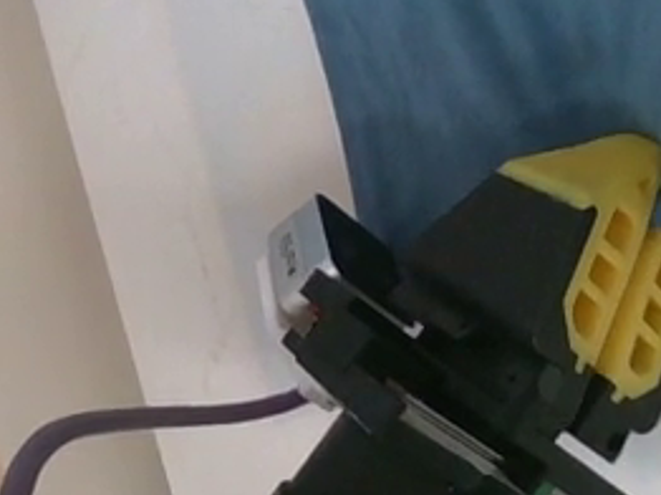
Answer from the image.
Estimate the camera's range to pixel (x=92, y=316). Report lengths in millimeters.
814 millimeters

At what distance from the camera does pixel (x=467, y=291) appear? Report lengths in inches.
9.7 inches

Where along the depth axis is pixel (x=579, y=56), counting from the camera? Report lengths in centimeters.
29.2 centimeters

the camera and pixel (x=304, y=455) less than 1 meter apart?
yes

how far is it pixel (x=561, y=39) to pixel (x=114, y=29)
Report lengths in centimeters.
40.3 centimeters

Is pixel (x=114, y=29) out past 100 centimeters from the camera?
no

